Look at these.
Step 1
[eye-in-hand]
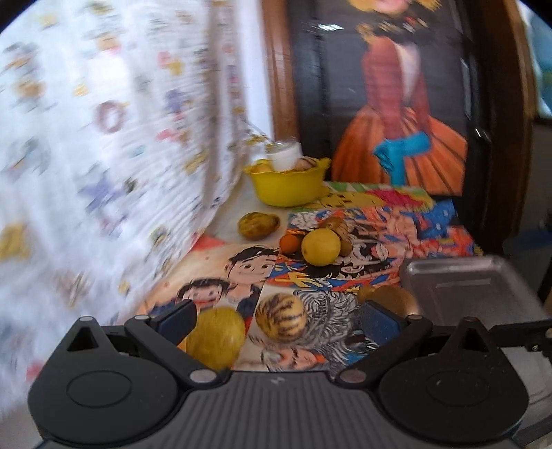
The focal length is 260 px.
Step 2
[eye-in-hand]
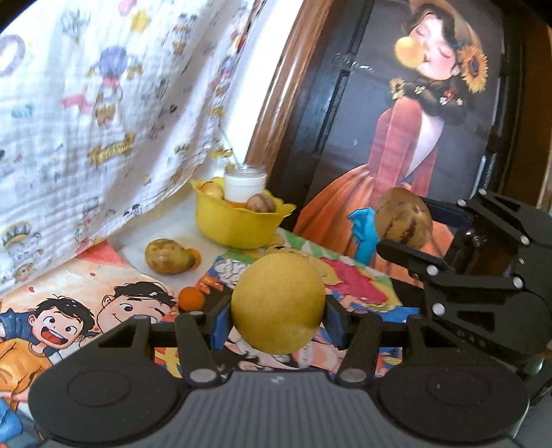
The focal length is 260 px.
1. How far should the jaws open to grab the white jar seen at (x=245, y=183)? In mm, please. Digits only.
78
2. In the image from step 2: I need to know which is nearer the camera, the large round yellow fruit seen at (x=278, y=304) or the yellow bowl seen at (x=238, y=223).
large round yellow fruit
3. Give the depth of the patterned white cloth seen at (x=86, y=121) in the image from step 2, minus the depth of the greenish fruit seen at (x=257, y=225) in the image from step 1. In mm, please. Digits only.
-288
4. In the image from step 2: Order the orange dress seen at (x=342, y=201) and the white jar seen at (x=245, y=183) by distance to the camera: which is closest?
white jar
